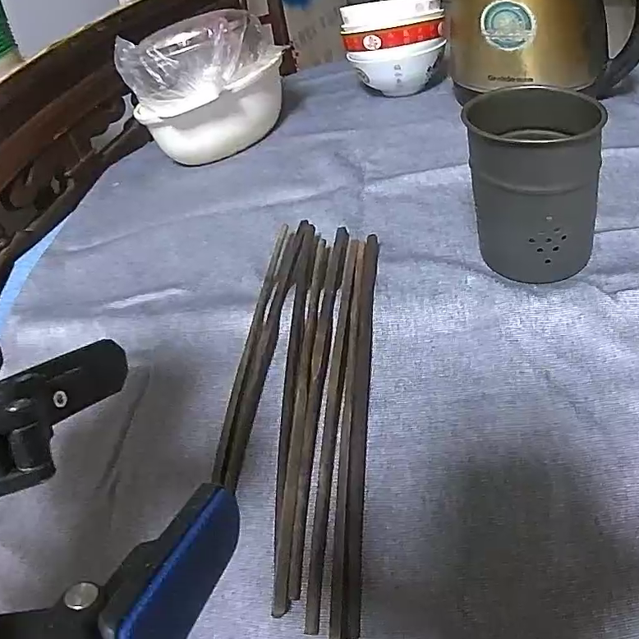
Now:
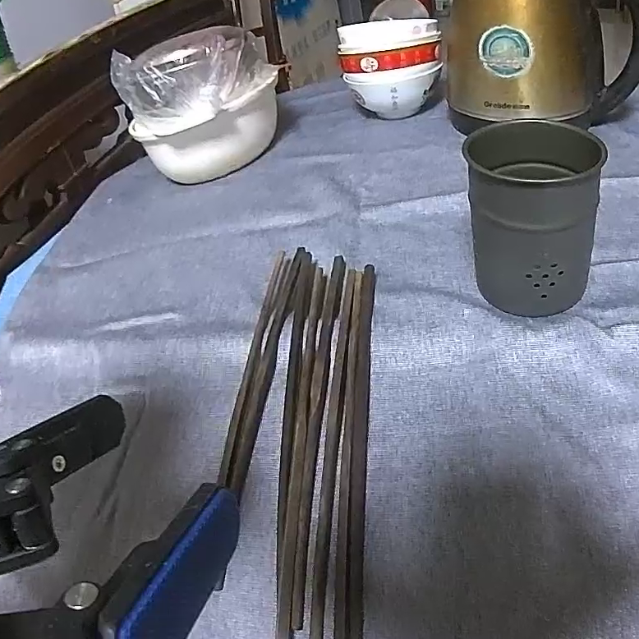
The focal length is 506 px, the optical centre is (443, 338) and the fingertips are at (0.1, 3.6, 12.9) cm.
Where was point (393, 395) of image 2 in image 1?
[395, 362]
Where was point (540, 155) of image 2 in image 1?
[543, 123]
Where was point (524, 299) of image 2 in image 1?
[528, 265]
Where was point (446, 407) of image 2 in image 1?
[449, 374]
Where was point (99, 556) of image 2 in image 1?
[101, 528]
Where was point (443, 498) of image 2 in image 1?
[447, 464]
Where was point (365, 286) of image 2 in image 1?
[367, 255]
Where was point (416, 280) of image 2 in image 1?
[421, 249]
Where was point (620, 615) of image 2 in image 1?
[628, 586]
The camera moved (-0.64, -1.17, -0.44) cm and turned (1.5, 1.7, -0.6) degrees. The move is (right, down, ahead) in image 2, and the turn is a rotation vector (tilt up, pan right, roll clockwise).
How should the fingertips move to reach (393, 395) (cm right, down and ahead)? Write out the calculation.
Match in image 1: (395, 362)
Lens distortion: small
With the camera's turn undone = (395, 362) rotated by (-1.5, -1.7, 0.6) degrees = (379, 375)
Parallax in y = 375 − 395 = -20 px
Pixels from centre = 375 − 338 = 37 px
Depth = (focal length × move down − pixels from centre × move ahead) ÷ parallax = (506 × (-1.17) − 37 × (-0.44)) ÷ (-20) = (-592.02 − (-16.28)) ÷ (-20) = -575.74 ÷ (-20) = 28.8 cm
Right of the camera = (x − centre x) × depth ÷ focal length = (393 − 443) × 28.8 ÷ 506 = -2.8 cm
Down from the camera = (y − centre y) × depth ÷ focal length = (395 − 338) × 28.8 ÷ 506 = 3.2 cm
Offset = (right, down, depth) − fingertips = (-2.8, 3.2, 28.8) − (0.1, 3.6, 12.9) = (-2.9, -0.4, 15.9) cm
Between the fingers? no
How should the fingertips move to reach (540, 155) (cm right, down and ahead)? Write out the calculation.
Match in image 1: (543, 123)
Lens distortion: too large to triangulate
Depth ≈ 30.4 cm
Right of the camera ≈ 6.1 cm
Down from the camera ≈ -11.7 cm
Offset = (right, down, depth) − fingertips = (6.1, -11.7, 30.4) − (0.1, 3.6, 12.9) = (6.0, -15.3, 17.5) cm
Between the fingers? no
